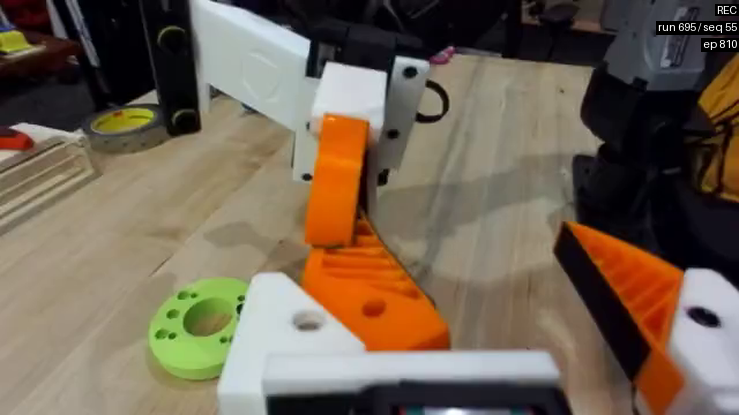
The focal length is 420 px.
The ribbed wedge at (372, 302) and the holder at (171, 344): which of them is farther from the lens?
holder
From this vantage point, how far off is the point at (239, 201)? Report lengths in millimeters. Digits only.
482
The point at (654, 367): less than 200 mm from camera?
Yes
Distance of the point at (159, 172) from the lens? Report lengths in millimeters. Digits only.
532
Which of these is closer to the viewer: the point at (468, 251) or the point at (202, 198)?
point at (468, 251)
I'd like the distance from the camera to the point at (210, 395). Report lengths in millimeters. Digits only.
300
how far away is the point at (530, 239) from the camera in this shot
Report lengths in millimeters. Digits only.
432
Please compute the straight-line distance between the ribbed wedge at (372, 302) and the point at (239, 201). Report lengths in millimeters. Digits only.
369
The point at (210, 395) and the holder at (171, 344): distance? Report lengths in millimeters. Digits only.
48
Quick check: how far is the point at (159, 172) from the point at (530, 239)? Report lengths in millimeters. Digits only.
448
